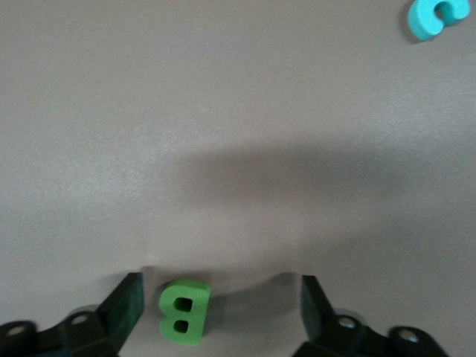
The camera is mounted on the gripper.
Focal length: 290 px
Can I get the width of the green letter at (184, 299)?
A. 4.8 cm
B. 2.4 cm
B.
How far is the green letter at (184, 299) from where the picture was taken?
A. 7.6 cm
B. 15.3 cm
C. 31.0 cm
B.
